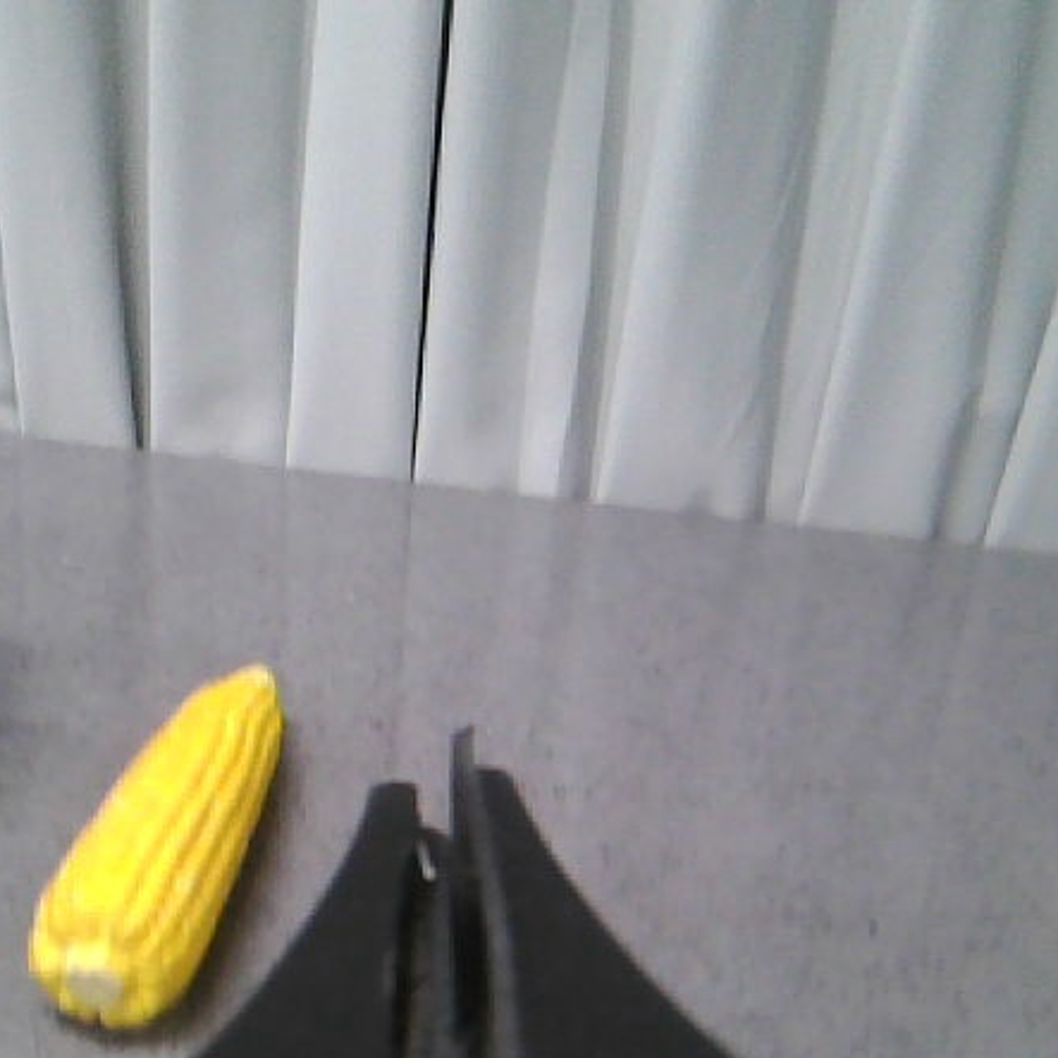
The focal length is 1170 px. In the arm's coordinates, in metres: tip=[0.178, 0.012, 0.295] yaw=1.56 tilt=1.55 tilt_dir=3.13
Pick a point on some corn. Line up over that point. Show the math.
Corn: pixel (130, 908)
Going straight down, the gripper lands: below the image
Gap right in the image ~ -0.082 m
Gap up in the image ~ 0.181 m
Image right, in the arm's axes = (cos(yaw), sin(yaw)) = (cos(1.56), sin(1.56)) = (0.011, 1.000)
Image up, in the arm's axes = (-sin(yaw), cos(yaw)) = (-1.000, 0.011)
Move = gap right * image right + gap up * image up = -0.082 * (0.011, 1.000) + 0.181 * (-1.000, 0.011) = (-0.182, -0.080) m
New position = tip + move = (0.178, 0.012) + (-0.182, -0.080) = (-0.004, -0.068) m
Distance to move = sqrt((-0.182)**2 + (-0.080)**2) = 0.199 m
Lined up already (within 0.02 m)? 0.199 >= 0.02, so no
